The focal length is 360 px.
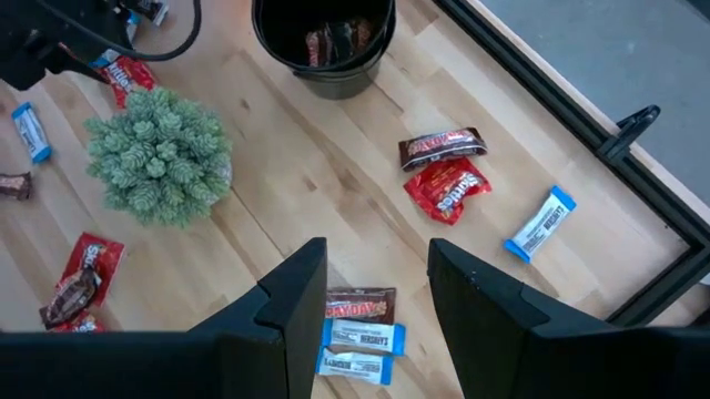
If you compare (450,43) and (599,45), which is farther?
(599,45)

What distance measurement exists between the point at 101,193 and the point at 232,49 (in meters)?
0.268

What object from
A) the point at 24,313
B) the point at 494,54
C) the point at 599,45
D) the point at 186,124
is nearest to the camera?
the point at 186,124

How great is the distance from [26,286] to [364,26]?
1.868 feet

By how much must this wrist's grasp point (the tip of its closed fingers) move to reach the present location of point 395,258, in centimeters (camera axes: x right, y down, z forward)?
(4.0, 5.5, 31.9)

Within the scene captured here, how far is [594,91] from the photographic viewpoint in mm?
1238

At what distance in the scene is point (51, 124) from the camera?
0.518 meters

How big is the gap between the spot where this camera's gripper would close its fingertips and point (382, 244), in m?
0.327

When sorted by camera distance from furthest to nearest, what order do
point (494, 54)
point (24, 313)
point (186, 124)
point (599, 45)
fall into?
1. point (599, 45)
2. point (24, 313)
3. point (494, 54)
4. point (186, 124)

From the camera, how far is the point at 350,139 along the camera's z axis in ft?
1.501

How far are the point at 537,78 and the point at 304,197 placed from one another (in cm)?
31.5

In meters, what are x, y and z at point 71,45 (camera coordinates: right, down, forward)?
(-0.292, -0.157, 0.371)

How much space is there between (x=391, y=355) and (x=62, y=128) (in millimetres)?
551

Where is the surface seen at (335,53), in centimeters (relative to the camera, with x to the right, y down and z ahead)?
(-2.1, -17.7, 44.7)

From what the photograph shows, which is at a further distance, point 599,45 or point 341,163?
point 599,45

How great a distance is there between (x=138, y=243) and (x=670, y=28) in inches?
67.39

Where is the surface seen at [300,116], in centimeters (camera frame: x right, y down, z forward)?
(-6.9, -10.4, 47.1)

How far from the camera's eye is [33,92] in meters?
0.531

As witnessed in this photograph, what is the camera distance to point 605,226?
40.2cm

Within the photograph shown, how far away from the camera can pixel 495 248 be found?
16.33 inches

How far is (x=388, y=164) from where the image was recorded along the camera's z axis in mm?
446

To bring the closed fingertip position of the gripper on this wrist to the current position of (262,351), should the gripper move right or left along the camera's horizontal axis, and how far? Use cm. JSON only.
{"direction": "left", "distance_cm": 2.3}

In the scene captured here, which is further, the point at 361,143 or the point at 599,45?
the point at 599,45

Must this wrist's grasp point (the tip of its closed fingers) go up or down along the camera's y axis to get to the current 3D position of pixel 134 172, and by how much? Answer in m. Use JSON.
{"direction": "up", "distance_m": 0.042}

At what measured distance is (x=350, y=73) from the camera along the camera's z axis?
36.7 centimetres

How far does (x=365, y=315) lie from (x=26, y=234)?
0.485 meters

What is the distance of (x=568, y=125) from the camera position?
41.9 centimetres
